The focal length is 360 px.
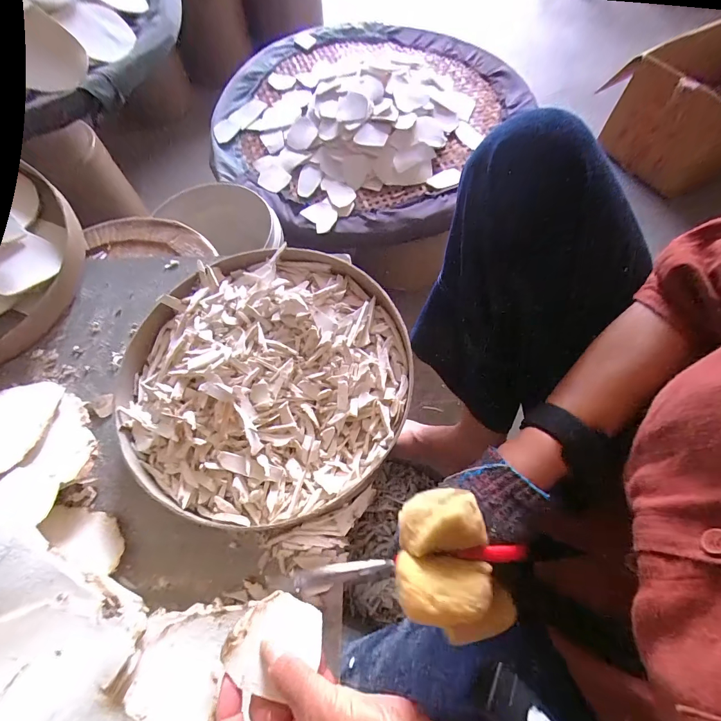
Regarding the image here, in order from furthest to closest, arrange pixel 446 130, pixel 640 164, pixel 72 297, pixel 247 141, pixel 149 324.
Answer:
pixel 640 164
pixel 247 141
pixel 446 130
pixel 72 297
pixel 149 324

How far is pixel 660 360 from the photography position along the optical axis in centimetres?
25.7

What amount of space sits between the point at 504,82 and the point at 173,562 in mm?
1150

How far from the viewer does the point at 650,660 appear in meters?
0.19

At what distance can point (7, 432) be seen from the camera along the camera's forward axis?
1.223 ft

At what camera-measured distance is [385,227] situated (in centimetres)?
79.0

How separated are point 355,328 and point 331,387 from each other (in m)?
0.07

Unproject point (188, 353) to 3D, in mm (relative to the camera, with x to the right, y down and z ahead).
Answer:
(-178, -7, 374)

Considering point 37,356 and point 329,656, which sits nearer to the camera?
point 329,656

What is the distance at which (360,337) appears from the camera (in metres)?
0.40

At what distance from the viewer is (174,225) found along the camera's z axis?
0.52 meters

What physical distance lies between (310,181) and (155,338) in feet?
2.03

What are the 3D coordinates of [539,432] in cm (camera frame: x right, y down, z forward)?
(13.6, 5.5, 27.4)

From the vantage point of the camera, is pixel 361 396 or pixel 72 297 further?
pixel 72 297

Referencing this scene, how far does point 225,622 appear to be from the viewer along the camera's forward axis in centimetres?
29.0

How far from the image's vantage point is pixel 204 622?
290 millimetres

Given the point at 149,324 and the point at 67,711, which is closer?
the point at 67,711

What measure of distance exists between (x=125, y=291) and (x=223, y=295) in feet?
0.56

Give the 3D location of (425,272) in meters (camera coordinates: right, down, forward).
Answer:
(0.177, -0.238, 0.978)

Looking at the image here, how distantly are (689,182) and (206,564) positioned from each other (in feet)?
5.31

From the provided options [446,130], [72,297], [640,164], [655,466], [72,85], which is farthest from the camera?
[640,164]

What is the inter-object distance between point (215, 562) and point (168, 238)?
1.410 feet

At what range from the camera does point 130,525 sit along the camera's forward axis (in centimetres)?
35.9
